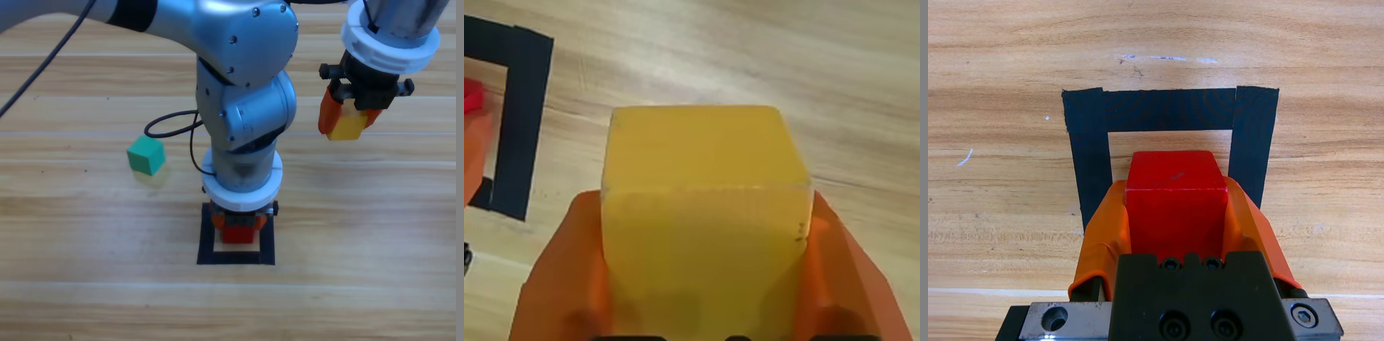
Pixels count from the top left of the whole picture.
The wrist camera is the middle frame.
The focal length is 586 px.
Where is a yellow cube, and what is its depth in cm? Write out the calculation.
Position in the image: (706, 191)
Edges: (601, 225), (808, 225)
Apparent size = 808 - 601 = 207 px
Actual size ≈ 4.1 cm
Depth = focal length × actual size / apparent size = 586 × 4.1 / 207 = 11.6 cm
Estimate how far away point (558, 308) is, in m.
0.102
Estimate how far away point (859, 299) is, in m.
0.101
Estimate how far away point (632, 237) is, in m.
0.115
